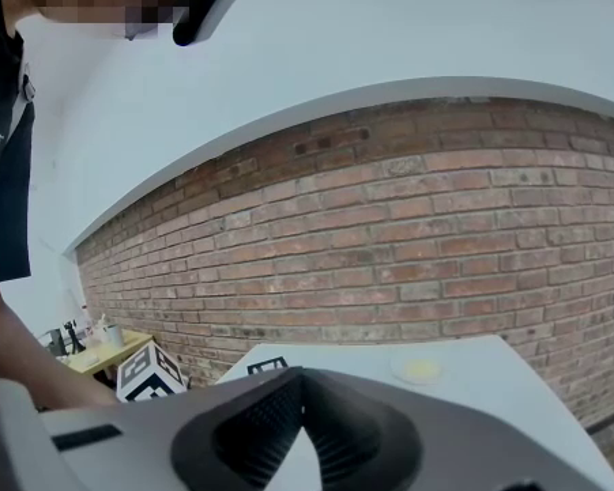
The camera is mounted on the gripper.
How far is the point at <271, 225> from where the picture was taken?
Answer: 25.7 inches
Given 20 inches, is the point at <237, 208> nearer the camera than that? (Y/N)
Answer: N
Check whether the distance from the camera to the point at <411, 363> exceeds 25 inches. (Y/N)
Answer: N
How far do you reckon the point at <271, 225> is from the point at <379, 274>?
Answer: 14.2 inches
